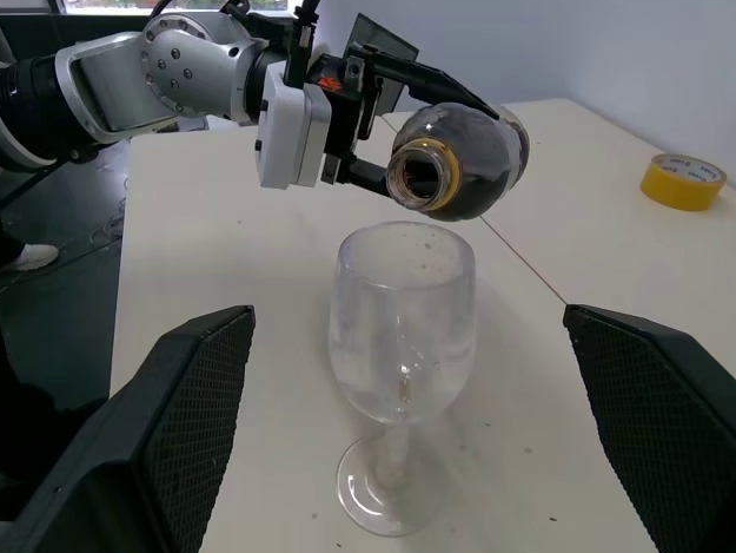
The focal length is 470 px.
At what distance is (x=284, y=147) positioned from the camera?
21.0 centimetres

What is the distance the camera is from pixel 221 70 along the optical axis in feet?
0.844

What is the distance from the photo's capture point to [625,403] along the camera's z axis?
0.268 ft

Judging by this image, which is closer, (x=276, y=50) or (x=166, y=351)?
(x=166, y=351)

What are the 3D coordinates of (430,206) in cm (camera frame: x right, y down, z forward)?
(2.8, -3.2, 21.3)

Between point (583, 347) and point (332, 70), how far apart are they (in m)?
0.210

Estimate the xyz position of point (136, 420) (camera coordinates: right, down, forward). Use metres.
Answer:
(-0.030, 0.019, 0.060)

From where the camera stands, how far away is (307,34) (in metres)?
0.199

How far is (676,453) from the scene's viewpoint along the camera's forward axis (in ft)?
0.228

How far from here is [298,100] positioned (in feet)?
0.657

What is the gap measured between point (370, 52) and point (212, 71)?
0.090m

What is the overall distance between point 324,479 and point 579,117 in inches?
30.53

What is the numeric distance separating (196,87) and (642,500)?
282 mm

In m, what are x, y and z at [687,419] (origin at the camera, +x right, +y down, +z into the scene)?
(0.046, 0.021, 0.067)

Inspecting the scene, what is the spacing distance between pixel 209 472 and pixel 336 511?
0.251 m

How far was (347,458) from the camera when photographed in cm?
32.5

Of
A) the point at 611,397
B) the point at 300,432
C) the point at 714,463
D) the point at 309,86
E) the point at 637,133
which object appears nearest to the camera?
the point at 714,463

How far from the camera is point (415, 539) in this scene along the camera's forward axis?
0.285 meters

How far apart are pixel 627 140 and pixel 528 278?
0.435 m

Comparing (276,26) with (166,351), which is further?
(276,26)

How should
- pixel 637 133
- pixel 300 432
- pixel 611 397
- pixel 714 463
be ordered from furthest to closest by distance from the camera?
pixel 637 133 → pixel 300 432 → pixel 611 397 → pixel 714 463

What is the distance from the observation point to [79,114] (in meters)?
0.291

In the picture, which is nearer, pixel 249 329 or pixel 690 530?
pixel 690 530
